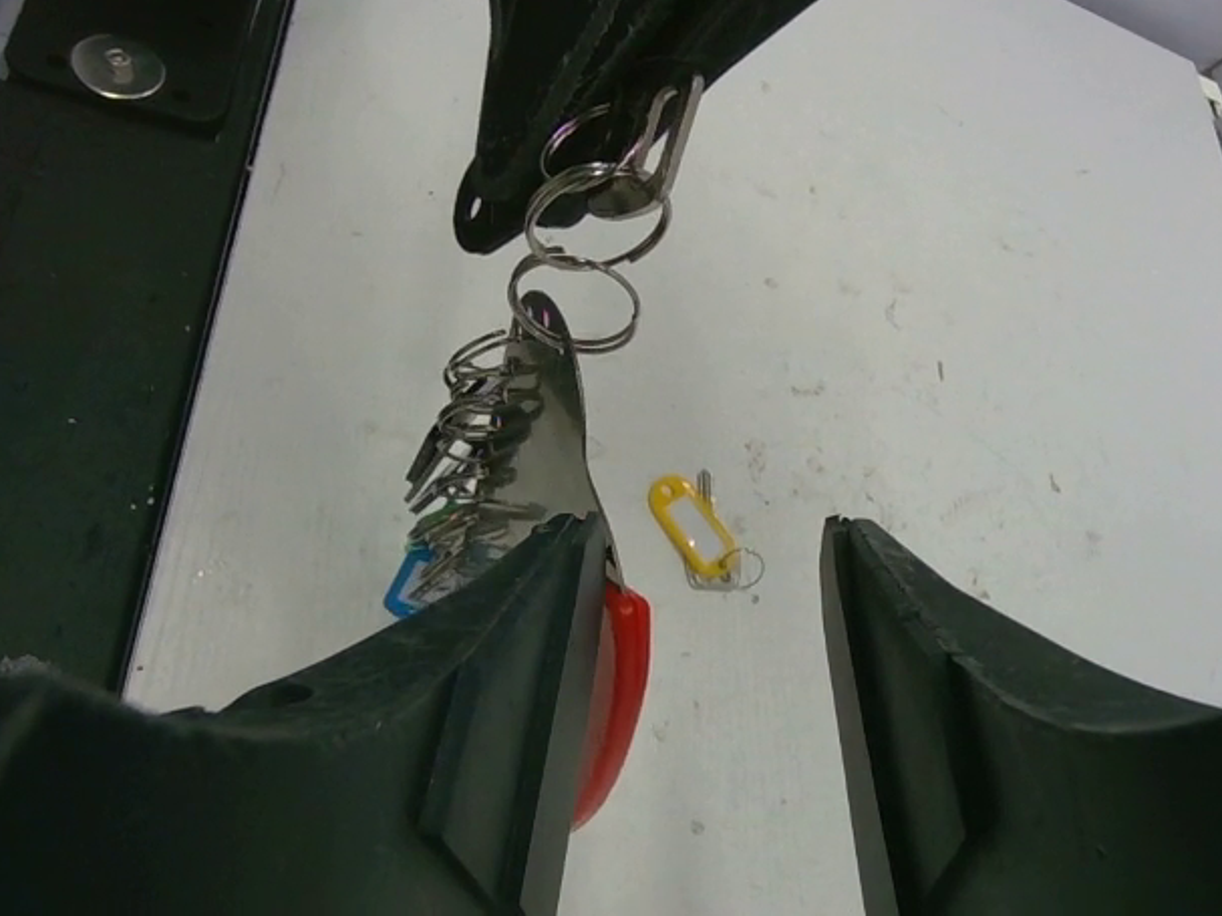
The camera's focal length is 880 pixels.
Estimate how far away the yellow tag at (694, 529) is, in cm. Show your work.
Actual size ~ 5.0 cm
Edge pixels: (661, 478), (725, 575)
Size in pixels = sqrt((725 - 661)**2 + (575 - 478)**2) = 116 px
Depth = focal length * actual size / size in pixels = 880 * 5.0 / 116 = 37.9 cm
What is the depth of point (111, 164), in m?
0.320
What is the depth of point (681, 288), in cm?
42.3
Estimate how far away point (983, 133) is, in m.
0.597
